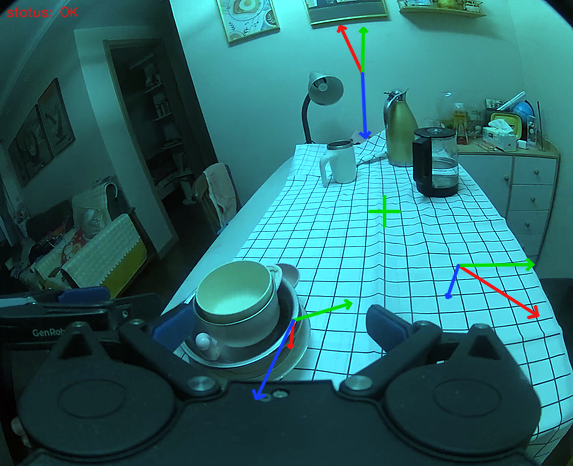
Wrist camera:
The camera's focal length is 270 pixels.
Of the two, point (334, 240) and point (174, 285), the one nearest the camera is point (334, 240).
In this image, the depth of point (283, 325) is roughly 36.6cm.
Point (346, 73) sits 109.9cm from the camera.
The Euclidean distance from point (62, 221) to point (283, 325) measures 307.1cm.
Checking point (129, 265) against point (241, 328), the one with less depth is point (241, 328).
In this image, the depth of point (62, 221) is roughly 221.2cm.
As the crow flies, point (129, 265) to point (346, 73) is 200.0cm.
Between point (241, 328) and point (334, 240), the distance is 35.7cm.
